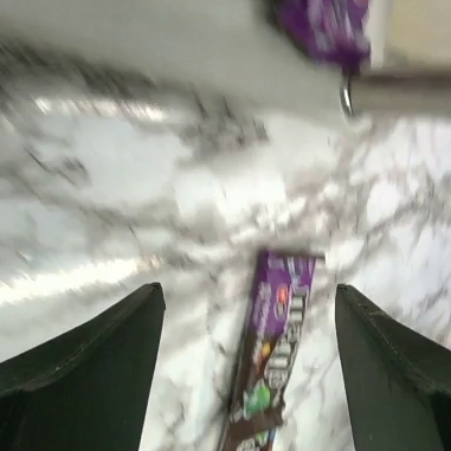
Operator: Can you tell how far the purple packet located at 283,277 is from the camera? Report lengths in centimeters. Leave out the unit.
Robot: 30.4
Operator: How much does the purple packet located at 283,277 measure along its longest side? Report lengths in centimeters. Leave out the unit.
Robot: 11.6
